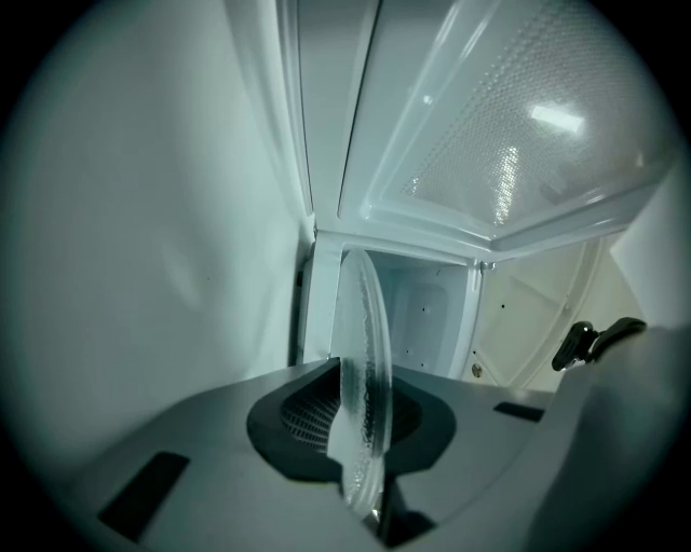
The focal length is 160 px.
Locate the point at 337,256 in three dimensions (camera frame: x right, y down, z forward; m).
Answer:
(-0.009, -0.021, 0.168)

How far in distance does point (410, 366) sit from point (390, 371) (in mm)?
320

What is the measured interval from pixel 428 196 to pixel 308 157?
0.269 ft

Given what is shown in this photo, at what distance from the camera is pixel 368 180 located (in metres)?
0.082

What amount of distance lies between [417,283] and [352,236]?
0.764 ft

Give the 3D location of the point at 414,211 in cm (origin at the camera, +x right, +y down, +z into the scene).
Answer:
(5.5, -5.2, 12.0)

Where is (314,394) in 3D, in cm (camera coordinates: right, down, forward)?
(-1.6, 6.2, 7.4)

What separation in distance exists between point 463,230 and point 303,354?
20.5 centimetres

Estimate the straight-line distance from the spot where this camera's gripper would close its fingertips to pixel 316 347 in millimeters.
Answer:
73

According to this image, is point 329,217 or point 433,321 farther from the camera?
point 433,321

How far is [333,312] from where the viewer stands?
169 mm

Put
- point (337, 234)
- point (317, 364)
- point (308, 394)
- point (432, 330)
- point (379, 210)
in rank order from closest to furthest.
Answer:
1. point (308, 394)
2. point (317, 364)
3. point (379, 210)
4. point (337, 234)
5. point (432, 330)

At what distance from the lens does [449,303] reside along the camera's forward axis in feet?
0.721

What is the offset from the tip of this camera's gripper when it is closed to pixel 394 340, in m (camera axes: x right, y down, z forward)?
(0.121, 0.117, 0.296)

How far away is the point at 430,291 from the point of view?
0.291 meters

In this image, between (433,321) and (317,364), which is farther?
(433,321)

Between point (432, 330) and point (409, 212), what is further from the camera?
point (432, 330)

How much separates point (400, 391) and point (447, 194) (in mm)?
122

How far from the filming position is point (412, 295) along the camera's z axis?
1.195 feet

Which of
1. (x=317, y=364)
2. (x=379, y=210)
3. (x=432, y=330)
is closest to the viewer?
(x=317, y=364)

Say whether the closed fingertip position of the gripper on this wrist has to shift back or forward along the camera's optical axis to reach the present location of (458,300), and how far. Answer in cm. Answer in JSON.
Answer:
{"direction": "forward", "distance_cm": 9.3}

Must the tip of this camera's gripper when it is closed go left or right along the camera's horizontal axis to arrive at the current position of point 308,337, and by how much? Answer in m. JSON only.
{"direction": "left", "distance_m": 0.048}

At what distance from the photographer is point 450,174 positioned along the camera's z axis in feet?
0.248

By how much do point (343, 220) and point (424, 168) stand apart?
7.3 cm

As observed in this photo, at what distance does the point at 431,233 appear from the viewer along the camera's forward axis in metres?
0.131

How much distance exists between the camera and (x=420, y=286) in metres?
0.328

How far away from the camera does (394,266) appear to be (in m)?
0.396
